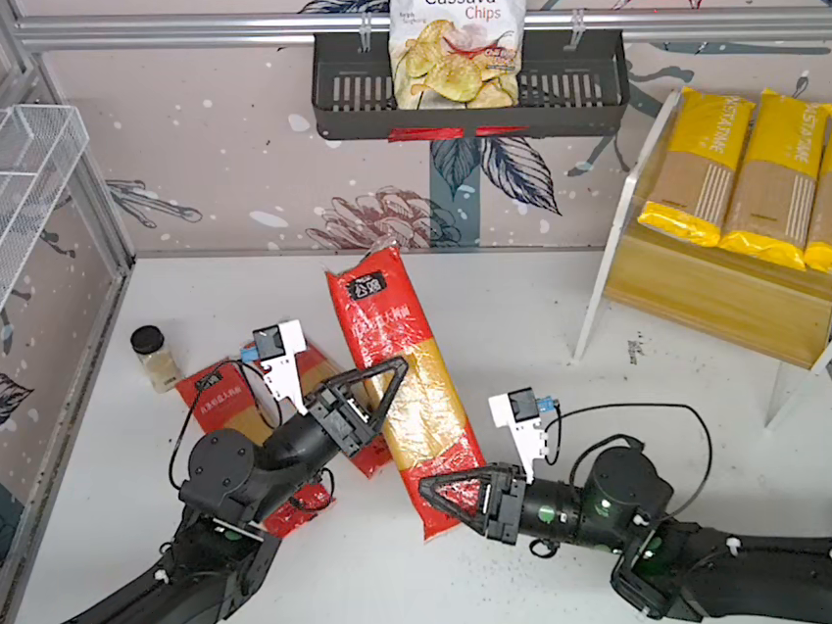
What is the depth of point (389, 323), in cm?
72.2
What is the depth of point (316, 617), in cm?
85.4
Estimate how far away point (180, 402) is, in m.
1.04
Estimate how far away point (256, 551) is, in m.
0.64
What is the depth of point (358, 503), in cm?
94.6
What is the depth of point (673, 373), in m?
1.08
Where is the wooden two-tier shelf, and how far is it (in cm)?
(713, 289), 98.9 cm
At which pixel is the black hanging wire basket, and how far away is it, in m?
(575, 83), 0.962 m
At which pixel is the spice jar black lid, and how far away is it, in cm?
(146, 340), 100.1 cm
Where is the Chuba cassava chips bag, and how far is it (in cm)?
(456, 22), 87.8 cm
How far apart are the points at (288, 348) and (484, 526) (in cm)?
25.3
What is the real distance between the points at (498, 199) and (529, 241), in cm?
10.8
